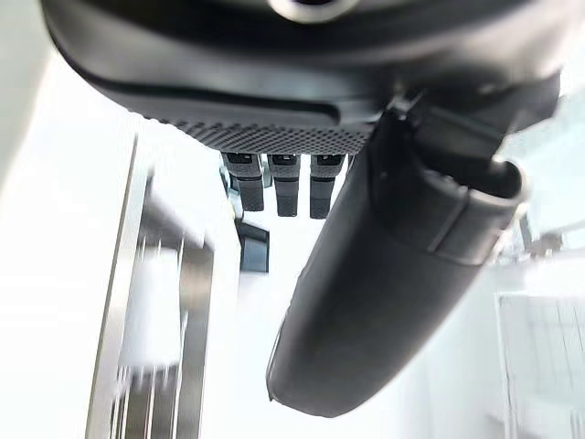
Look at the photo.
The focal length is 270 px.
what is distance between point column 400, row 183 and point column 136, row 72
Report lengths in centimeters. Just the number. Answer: 5
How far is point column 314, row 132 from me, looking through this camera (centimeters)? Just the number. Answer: 6
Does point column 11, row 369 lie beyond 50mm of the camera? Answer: Yes.
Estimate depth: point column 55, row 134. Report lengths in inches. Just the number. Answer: 5
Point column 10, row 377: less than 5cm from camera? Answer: No.
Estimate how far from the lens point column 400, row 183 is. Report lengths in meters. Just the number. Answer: 0.04
